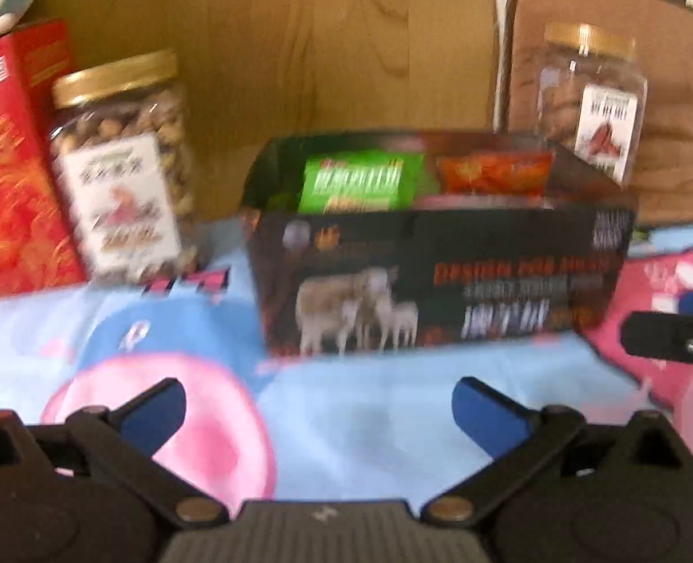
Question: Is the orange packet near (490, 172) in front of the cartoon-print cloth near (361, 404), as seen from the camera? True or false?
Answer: False.

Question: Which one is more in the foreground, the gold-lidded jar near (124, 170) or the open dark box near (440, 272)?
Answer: Of the gold-lidded jar near (124, 170) and the open dark box near (440, 272), the one in front from the camera's view is the open dark box.

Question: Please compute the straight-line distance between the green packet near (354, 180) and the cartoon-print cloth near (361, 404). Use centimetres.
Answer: The cartoon-print cloth near (361, 404) lies at a distance from the green packet near (354, 180) of about 11.7 cm.

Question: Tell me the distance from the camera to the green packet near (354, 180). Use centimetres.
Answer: In camera coordinates, the green packet near (354, 180) has a depth of 22.7 cm.

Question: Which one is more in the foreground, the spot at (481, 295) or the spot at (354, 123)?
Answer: Between the spot at (481, 295) and the spot at (354, 123), the lens is nearest to the spot at (481, 295).

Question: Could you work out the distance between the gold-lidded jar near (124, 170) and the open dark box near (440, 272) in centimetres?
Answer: As the crow flies, the gold-lidded jar near (124, 170) to the open dark box near (440, 272) is 19.1 cm.

